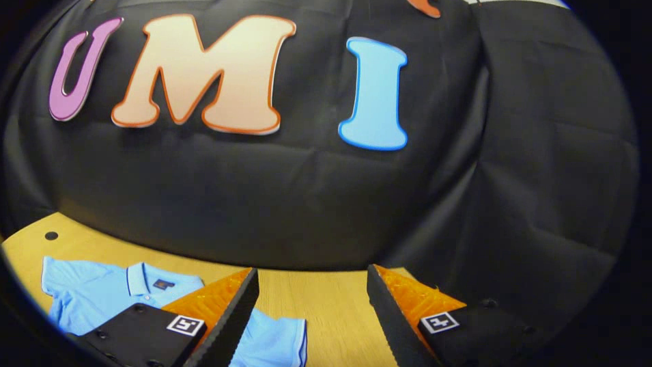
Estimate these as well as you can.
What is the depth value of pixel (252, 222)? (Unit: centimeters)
44.4 cm.
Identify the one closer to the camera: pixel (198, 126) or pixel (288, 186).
Pixel (198, 126).
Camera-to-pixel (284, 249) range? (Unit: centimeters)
48.7 cm.
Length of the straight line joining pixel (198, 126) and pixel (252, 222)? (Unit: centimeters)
25.0 cm.
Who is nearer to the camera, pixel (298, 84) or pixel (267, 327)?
Pixel (267, 327).
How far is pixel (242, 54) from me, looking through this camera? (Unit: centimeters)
33.8 cm.
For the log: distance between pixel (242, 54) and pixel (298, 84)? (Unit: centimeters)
13.7 cm.
